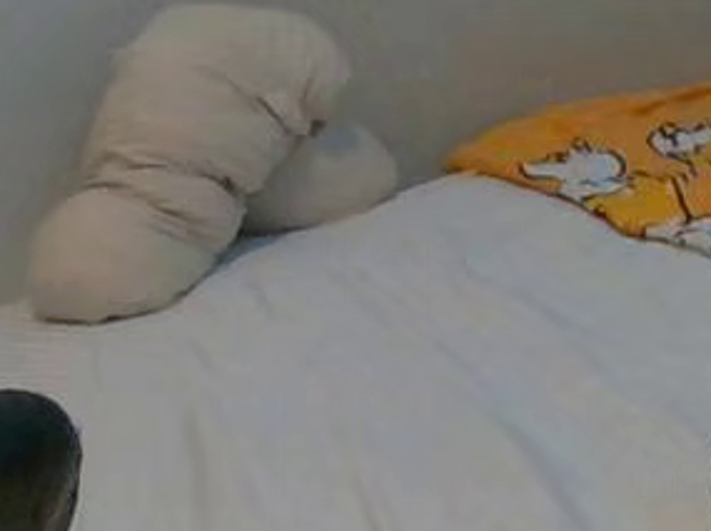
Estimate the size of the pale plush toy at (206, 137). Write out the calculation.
Physical span ≈ 35.4 cm
Endpoints: (48, 215), (348, 69)
Span in the image = sqrt((348 - 48)^2 + (215 - 69)^2) = 334 px
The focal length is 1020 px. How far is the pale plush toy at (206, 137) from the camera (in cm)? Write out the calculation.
Distance from the camera = focal length * physical span / span in the image = 1020 * 35.4 / 334 = 108.1 cm
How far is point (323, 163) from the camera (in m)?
1.129
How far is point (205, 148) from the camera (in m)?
1.023
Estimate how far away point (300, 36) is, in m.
1.074
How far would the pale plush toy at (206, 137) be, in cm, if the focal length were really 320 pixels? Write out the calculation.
Distance from the camera = focal length * physical span / span in the image = 320 * 35.4 / 334 = 33.9 cm
